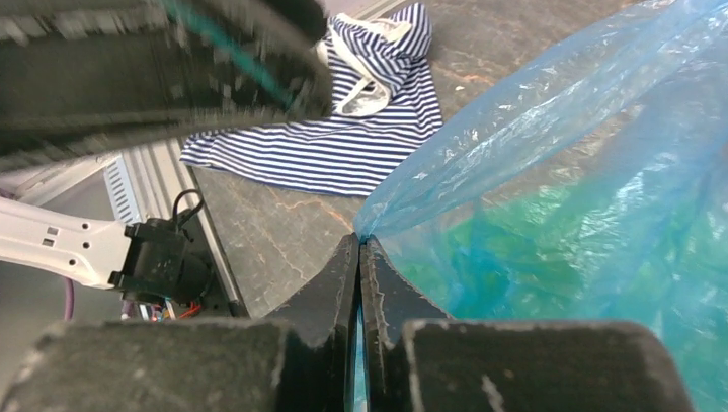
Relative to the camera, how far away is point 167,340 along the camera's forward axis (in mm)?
33

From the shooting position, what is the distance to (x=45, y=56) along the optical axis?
79 millimetres

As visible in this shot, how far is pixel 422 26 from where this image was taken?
0.568 m

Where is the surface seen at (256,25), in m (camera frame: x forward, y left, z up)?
(0.082, 0.021, 0.035)

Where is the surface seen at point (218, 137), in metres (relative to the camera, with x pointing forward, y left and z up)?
(0.638, 0.214, 0.101)

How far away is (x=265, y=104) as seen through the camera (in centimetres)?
9.2

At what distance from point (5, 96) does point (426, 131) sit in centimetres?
50.9

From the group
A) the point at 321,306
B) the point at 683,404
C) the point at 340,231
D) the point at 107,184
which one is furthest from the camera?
the point at 107,184

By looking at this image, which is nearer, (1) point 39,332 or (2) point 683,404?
(2) point 683,404

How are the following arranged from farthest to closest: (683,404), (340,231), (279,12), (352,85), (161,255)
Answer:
(352,85) > (340,231) > (161,255) > (279,12) > (683,404)

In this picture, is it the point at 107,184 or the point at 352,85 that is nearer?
the point at 352,85

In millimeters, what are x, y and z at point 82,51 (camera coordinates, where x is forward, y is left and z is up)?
(80, 52, 29)

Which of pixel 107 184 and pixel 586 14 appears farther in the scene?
pixel 107 184

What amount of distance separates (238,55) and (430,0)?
25.30 inches

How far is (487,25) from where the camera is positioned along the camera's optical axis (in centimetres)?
60.9

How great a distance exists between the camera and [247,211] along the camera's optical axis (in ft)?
1.949

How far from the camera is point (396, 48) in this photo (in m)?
0.565

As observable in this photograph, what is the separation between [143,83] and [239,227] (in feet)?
1.709

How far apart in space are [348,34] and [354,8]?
129mm

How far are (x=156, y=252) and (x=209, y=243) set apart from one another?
13.3cm

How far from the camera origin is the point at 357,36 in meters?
0.593

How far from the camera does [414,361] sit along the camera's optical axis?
0.108 ft
